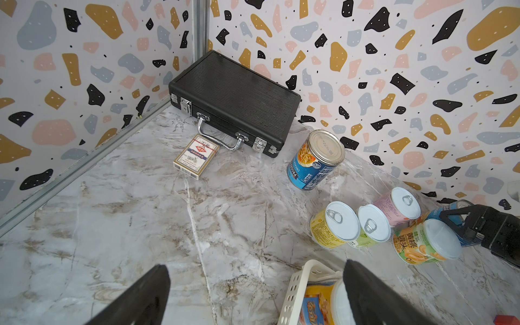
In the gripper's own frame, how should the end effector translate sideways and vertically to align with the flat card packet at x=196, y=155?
The gripper should go 0.128m left and 0.065m down.

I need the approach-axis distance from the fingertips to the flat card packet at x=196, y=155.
0.297m or so.

